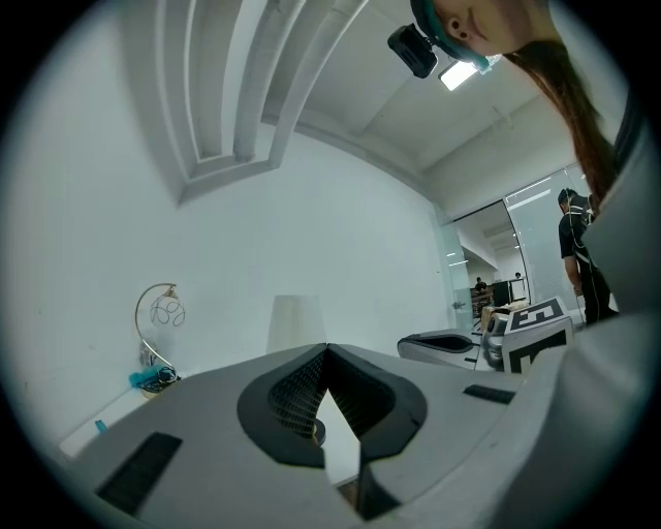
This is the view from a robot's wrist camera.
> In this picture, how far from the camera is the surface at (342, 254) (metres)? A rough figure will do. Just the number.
1.02
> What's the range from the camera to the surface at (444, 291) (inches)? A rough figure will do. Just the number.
64
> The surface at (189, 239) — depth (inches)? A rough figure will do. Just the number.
24
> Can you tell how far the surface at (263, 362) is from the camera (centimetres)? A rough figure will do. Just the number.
7
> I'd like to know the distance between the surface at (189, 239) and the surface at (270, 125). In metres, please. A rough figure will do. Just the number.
1.14
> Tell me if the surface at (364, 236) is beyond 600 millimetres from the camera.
Yes.
